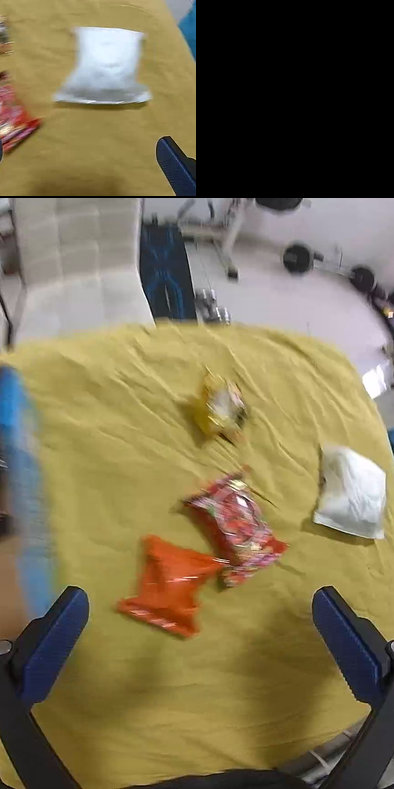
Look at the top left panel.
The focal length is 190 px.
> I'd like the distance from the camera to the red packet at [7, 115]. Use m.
0.255 m
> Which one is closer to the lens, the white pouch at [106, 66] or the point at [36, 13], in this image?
the white pouch at [106, 66]
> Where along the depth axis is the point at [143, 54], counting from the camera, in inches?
10.9 in
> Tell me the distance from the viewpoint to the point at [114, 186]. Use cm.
26.9 cm
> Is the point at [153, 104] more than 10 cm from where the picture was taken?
yes
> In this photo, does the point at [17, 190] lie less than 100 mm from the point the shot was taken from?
no
